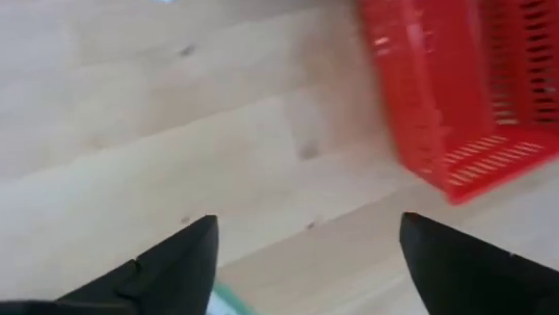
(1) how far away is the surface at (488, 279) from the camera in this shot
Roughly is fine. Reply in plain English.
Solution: From where the picture was taken, the surface at (488, 279) is about 3 inches away.
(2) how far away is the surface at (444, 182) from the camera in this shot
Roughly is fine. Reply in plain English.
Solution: From where the picture was taken, the surface at (444, 182) is about 8 inches away.
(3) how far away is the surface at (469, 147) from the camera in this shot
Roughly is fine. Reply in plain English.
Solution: From where the picture was taken, the surface at (469, 147) is about 10 inches away.
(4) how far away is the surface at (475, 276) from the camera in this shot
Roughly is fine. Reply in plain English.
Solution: From where the picture was taken, the surface at (475, 276) is about 3 inches away.
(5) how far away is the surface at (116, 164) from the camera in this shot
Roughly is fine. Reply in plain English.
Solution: From where the picture was taken, the surface at (116, 164) is about 8 inches away.
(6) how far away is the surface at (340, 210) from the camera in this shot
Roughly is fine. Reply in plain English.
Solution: From where the picture was taken, the surface at (340, 210) is about 9 inches away.
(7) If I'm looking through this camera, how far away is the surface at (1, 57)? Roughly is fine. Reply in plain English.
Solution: From the viewpoint of this photo, the surface at (1, 57) is 7 inches away.
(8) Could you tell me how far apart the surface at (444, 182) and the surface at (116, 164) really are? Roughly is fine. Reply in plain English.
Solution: The distance separating the surface at (444, 182) and the surface at (116, 164) is roughly 7 inches.
